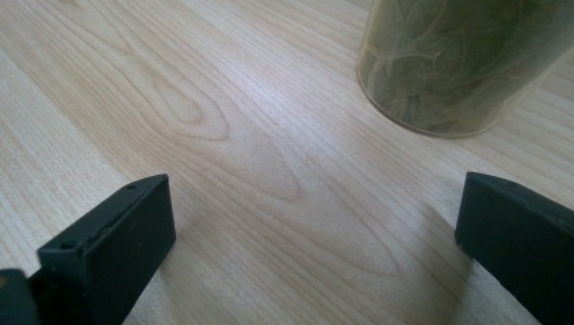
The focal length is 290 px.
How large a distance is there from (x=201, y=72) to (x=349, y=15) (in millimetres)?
78

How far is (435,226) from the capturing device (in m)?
0.097

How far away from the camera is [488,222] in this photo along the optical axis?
7.4 centimetres

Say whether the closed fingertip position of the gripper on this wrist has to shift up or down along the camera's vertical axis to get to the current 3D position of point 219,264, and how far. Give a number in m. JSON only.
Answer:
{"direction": "down", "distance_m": 0.023}

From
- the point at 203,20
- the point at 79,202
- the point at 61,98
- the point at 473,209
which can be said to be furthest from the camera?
the point at 203,20

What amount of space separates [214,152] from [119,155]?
0.117 ft

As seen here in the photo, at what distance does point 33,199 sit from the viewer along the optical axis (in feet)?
0.332

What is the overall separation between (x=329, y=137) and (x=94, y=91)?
10.0 centimetres

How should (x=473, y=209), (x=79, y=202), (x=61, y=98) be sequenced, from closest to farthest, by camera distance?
1. (x=473, y=209)
2. (x=79, y=202)
3. (x=61, y=98)

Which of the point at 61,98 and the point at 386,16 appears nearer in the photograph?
the point at 386,16

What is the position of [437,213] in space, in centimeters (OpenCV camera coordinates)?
(5.1, 1.7, 9.9)

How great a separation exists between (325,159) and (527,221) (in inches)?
2.38

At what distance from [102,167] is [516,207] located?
0.416 ft

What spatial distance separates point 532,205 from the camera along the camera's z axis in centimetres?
6.4

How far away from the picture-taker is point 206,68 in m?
0.129

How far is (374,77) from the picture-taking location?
111mm

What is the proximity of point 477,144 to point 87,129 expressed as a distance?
0.495 ft

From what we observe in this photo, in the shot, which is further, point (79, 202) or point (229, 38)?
point (229, 38)

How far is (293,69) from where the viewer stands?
0.420 ft

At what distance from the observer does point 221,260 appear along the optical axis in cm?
9.2

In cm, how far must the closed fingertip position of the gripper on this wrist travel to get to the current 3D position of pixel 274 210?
2.0

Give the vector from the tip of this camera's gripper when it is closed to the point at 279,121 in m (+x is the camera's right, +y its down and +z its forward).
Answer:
(-0.011, -0.025, 0.004)

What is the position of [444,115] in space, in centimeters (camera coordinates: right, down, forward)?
(5.6, -1.7, 10.3)

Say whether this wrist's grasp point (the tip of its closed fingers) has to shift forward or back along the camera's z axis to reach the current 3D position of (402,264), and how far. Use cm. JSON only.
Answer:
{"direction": "back", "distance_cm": 2.1}

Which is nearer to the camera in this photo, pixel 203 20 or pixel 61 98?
pixel 61 98

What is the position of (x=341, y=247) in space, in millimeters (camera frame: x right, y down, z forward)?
(18, 27, 94)

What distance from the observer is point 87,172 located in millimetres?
106
